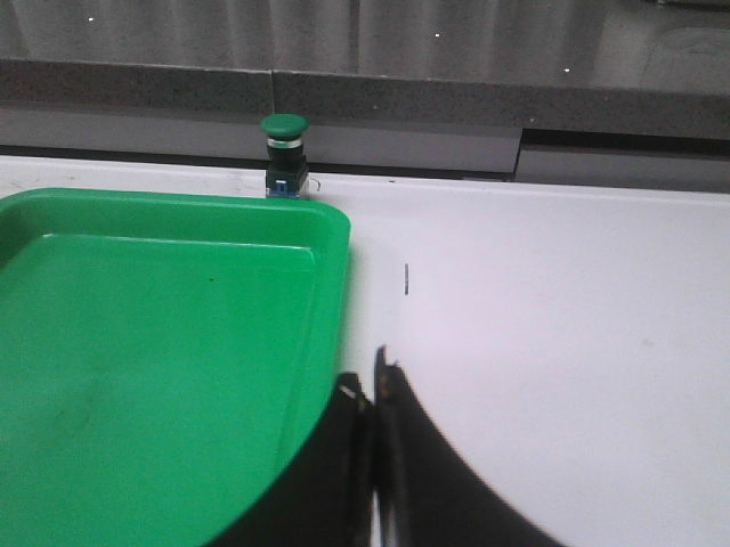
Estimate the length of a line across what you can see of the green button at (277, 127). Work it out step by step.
True span ≈ 3.5 cm
Opposite edges: (261, 127), (307, 127)
Apparent span = 307 - 261 = 46 px
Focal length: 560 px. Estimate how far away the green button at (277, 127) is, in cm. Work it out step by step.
Distance = focal length * true span / apparent span = 560 * 3.5 / 46 = 42.6 cm
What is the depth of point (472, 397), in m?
0.309
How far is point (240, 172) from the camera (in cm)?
53.6
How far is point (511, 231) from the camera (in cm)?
45.6
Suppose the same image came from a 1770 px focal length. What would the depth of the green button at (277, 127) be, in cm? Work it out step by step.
Distance = focal length * true span / apparent span = 1770 * 3.5 / 46 = 134.7 cm
